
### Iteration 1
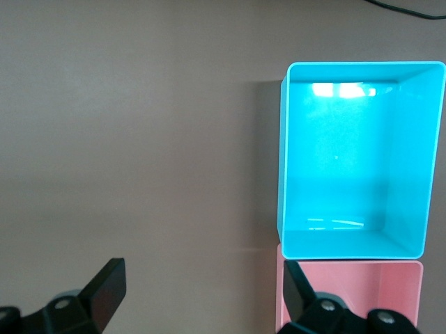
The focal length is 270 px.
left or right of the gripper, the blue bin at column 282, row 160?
right
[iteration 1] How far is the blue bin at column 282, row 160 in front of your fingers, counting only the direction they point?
around 0.307m

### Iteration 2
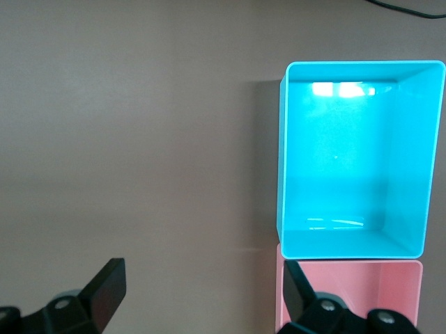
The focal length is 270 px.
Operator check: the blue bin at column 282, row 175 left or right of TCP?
right
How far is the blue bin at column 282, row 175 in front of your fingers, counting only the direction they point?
around 0.285m

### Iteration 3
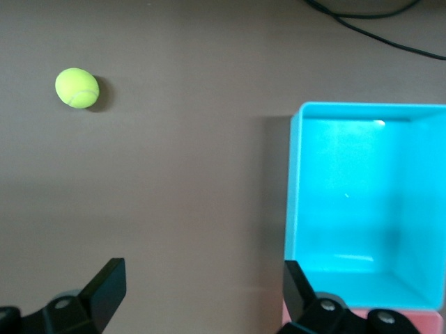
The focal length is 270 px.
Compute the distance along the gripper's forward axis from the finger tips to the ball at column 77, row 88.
around 0.306m
